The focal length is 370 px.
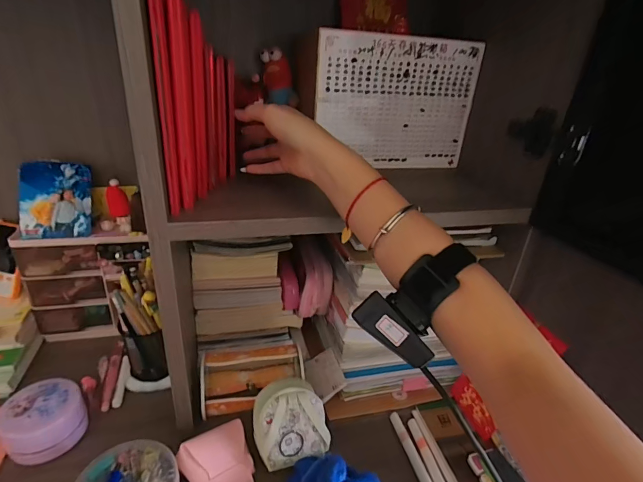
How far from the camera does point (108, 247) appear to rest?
54.7 centimetres

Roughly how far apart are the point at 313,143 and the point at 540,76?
0.983 ft

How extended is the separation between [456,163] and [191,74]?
0.408m

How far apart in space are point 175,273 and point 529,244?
1.365ft

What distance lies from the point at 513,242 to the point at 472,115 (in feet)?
0.661

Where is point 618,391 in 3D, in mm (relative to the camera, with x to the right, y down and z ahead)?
(314, 159, 391)

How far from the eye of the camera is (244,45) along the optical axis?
58.5cm

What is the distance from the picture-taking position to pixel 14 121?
1.819 feet

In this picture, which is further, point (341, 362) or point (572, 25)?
point (341, 362)

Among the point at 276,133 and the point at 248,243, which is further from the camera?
the point at 248,243

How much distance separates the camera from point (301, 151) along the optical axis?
1.138 feet

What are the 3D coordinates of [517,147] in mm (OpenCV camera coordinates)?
(248, -118, 467)

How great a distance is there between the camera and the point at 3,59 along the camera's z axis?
0.519 m

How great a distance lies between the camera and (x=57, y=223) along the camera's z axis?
1.799 feet

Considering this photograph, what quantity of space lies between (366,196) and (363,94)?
24.7 centimetres

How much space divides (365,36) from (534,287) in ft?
1.257

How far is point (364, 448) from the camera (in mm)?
496

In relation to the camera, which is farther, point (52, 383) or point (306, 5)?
point (306, 5)

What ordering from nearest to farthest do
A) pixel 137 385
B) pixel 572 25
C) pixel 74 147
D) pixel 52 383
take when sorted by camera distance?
pixel 572 25 → pixel 52 383 → pixel 137 385 → pixel 74 147

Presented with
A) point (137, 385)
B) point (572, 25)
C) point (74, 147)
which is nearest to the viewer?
point (572, 25)

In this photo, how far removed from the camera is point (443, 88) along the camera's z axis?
1.734 feet

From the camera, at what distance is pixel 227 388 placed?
0.536 m

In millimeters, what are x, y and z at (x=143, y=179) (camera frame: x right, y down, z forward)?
(-153, -53, 319)
